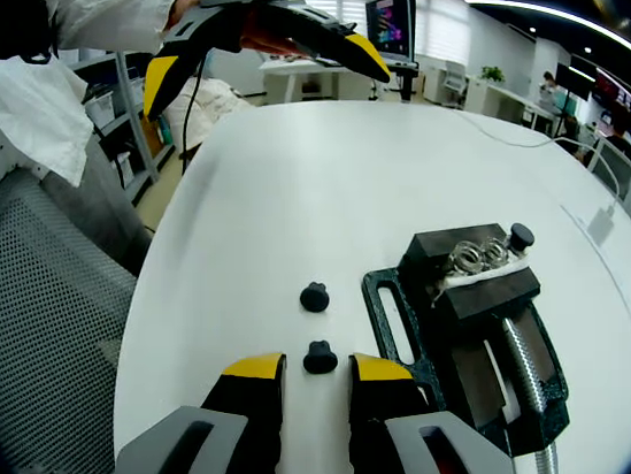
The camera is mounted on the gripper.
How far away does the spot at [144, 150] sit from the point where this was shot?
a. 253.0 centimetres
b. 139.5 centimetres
b
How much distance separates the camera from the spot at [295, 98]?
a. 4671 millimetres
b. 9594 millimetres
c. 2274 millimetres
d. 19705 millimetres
c
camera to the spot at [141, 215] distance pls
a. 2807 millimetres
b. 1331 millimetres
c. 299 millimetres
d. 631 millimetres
b
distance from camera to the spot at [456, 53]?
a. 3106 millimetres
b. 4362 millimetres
a
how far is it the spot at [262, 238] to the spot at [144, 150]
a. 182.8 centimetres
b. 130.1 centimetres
a
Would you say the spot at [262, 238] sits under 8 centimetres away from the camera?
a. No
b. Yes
a
